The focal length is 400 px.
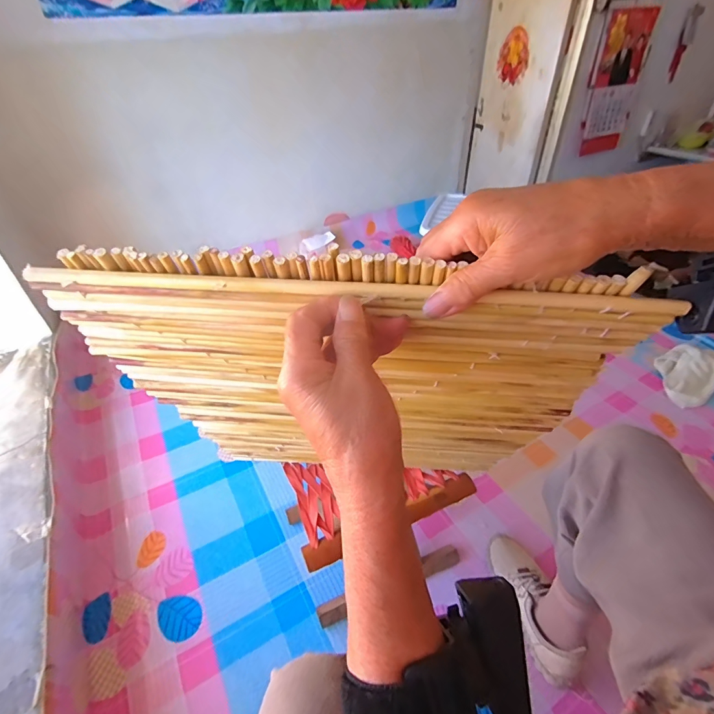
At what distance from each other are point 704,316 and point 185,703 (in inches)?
33.15

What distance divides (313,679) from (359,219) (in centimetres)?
170.2

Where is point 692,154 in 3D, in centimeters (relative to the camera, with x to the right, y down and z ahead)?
(175.2, -105.6, 207.1)

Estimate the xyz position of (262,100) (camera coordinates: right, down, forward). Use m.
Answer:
(-0.339, -0.921, 1.427)

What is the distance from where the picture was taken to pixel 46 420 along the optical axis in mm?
868

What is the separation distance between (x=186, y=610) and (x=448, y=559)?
0.49 meters

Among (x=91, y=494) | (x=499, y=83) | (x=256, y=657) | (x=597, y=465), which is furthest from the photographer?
(x=499, y=83)

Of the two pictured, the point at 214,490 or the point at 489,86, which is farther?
the point at 489,86

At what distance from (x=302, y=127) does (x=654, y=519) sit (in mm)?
1618

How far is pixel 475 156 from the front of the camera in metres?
2.39

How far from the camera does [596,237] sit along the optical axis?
0.647 feet

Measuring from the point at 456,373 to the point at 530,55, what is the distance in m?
2.31

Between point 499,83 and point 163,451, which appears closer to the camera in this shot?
point 163,451

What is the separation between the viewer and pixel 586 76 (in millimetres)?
1804

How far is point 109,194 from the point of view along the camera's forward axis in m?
1.31

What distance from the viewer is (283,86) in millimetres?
1414

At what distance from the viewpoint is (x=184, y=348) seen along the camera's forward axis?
1.133 feet

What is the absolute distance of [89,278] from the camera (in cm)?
27.5

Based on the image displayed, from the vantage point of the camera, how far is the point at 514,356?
295mm

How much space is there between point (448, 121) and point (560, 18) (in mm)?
805

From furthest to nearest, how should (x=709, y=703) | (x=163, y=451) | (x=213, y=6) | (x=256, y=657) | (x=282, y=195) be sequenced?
(x=282, y=195) → (x=213, y=6) → (x=163, y=451) → (x=256, y=657) → (x=709, y=703)

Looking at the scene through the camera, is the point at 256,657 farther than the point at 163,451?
No

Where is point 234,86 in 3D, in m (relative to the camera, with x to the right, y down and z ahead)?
(-0.421, -0.929, 1.363)
